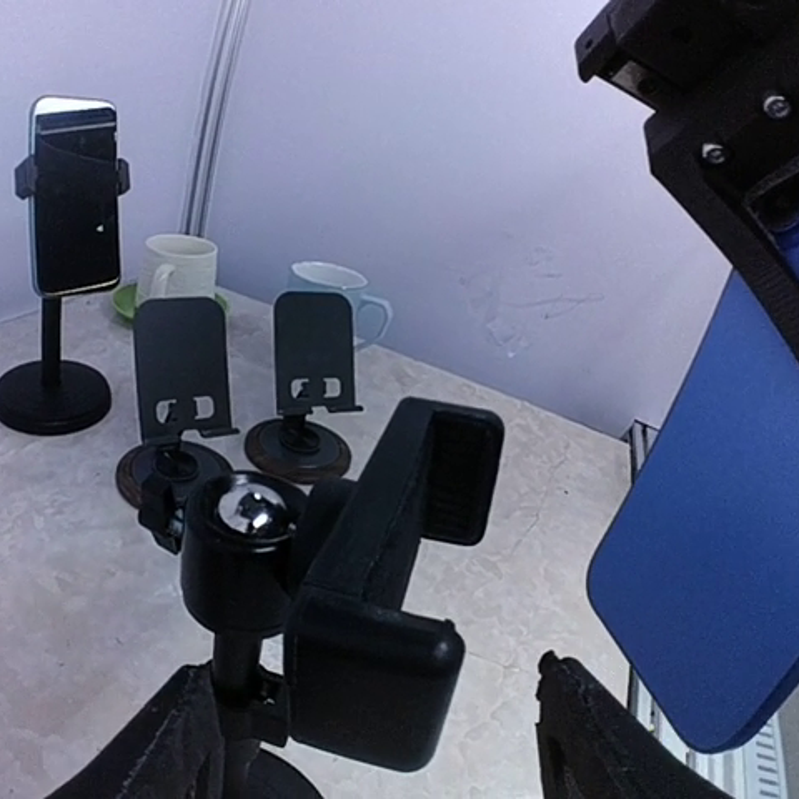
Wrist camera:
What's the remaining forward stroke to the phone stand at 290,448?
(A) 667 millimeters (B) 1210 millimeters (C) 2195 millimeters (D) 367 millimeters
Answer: (D) 367 millimeters
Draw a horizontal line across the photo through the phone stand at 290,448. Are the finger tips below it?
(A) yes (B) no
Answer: (A) yes
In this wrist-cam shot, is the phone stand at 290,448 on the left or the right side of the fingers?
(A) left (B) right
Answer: (A) left
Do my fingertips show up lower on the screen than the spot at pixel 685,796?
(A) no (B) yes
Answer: (A) no
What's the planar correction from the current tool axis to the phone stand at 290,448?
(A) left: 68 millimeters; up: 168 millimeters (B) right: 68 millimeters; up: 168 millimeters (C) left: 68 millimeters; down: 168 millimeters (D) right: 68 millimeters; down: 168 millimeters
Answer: (C) left: 68 millimeters; down: 168 millimeters
